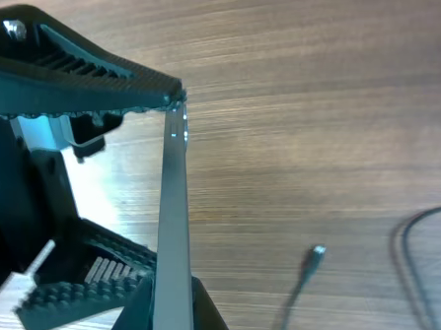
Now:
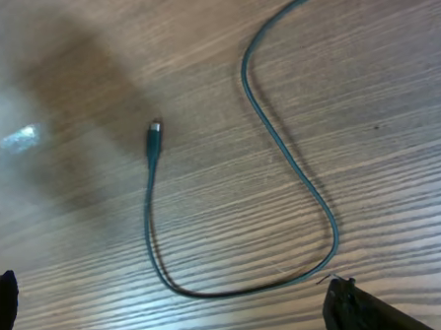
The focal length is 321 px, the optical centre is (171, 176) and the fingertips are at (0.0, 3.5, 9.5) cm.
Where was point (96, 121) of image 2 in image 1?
[269, 227]
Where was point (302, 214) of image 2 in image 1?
out of view
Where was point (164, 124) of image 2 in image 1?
[326, 250]
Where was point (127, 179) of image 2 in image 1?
[276, 281]
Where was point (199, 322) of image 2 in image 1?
out of view
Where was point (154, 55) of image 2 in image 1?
[334, 200]
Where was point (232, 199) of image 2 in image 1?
out of view
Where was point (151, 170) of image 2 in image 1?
[300, 281]
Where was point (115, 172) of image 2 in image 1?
[269, 271]
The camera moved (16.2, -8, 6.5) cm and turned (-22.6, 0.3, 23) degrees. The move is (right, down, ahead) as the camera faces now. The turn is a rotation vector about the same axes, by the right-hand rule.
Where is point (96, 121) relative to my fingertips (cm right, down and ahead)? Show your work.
Same point in image 1: (269, 227)
Lens distortion: small
With the camera's turn undone = (269, 227) rotated by (22.6, -0.3, -23) degrees = (258, 58)
Shift in x = 258 - 96 = 162 px
Pixels from centre = 258 - 171 = 87 px
Depth = (focal length * move right - pixels from centre * move ahead) / shift = (321 * 16.2 - 87 * 6.5) / 162 = (5200.2 - 565.5) / 162 = 4634.7 / 162 = 28.6 cm
Right of the camera = (x - centre x) * depth / focal length = (96 - 171) * 28.6 / 321 = -6.7 cm
Down from the camera = (y - centre y) * depth / focal length = (121 - 176) * 28.6 / 321 = -4.9 cm
Offset = (right, down, depth) - fingertips = (-6.7, -4.9, 28.6) - (0.0, 3.5, 9.5) = (-6.7, -8.4, 19.1) cm
Is that point where the fingertips would close? no
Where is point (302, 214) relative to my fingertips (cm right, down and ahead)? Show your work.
Same point in image 1: out of view, so can't triangulate
Estimated depth ≈ 26.4 cm
Right of the camera = (x - centre x) * depth / focal length = (302 - 171) * 26.4 / 321 = 10.8 cm
Down from the camera = (y - centre y) * depth / focal length = (214 - 176) * 26.4 / 321 = 3.1 cm
Offset = (right, down, depth) - fingertips = (10.8, 3.1, 26.4) - (0.0, 3.5, 9.5) = (10.8, -0.4, 16.9) cm
Is that point where the fingertips would close? no
